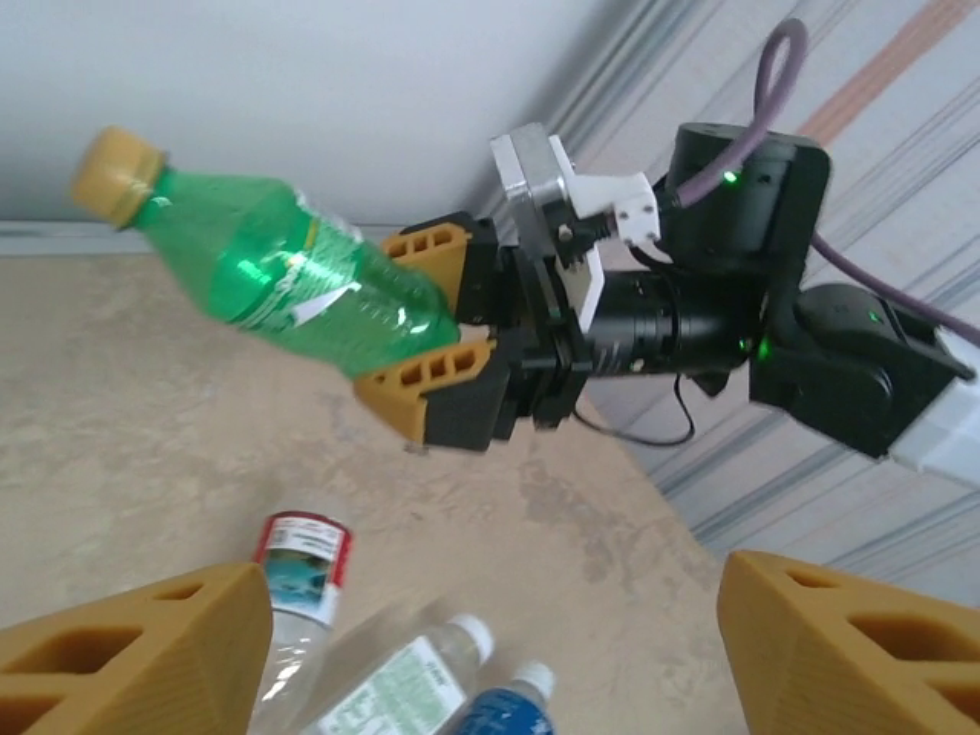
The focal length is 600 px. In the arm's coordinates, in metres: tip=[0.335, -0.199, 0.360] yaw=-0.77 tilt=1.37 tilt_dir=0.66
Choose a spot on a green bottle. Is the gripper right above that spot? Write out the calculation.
Green bottle: at (307, 284)
Where the gripper would land: below the picture
Error right in the picture ≈ -0.038 m
Error up in the picture ≈ 0.141 m
Picture right, in the arm's axes = (cos(yaw), sin(yaw)) = (cos(-0.77), sin(-0.77)) = (0.718, -0.696)
Picture up, in the arm's axes = (-sin(yaw), cos(yaw)) = (0.696, 0.718)
Move = error right × picture right + error up × picture up = -0.038 × (0.718, -0.696) + 0.141 × (0.696, 0.718) = (0.071, 0.128) m
New position = tip + move = (0.335, -0.199) + (0.071, 0.128) = (0.406, -0.071) m
Length of the move = √(0.071² + 0.128²) = 0.146 m
Lined up (within 0.02 m)? 0.146 ≥ 0.02, so no
